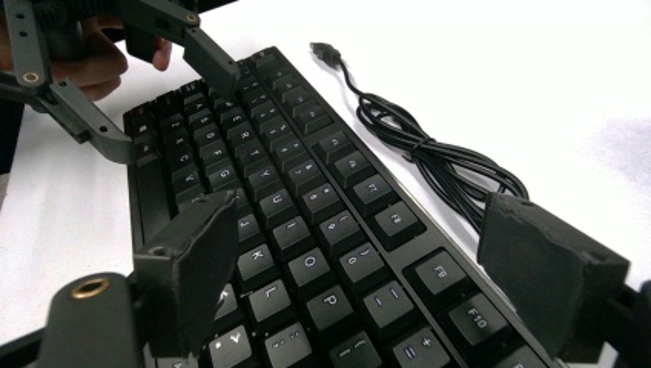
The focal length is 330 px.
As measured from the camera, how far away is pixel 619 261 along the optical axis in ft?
0.197

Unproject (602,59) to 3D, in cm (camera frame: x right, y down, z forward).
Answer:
(18.1, -8.2, 21.6)

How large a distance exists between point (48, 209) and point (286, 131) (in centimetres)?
16.7

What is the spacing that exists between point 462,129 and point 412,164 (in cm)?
4.1

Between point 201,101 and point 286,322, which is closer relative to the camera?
point 286,322

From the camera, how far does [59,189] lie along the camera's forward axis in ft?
0.745

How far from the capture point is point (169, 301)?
0.203ft

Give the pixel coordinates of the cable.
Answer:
(430, 154)

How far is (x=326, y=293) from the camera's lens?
12.5 cm

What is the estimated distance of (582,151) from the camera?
172 millimetres

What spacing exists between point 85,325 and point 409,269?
104mm

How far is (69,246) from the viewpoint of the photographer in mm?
192

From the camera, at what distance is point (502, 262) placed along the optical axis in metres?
0.085

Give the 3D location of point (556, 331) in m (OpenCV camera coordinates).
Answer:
(0.047, 0.030, 0.068)

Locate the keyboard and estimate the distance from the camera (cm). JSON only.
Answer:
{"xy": [292, 200], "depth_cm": 16.4}

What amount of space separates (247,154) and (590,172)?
0.175 m

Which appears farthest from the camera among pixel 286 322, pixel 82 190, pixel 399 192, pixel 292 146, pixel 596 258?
pixel 82 190

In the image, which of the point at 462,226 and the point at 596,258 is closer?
the point at 596,258

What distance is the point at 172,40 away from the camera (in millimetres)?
199
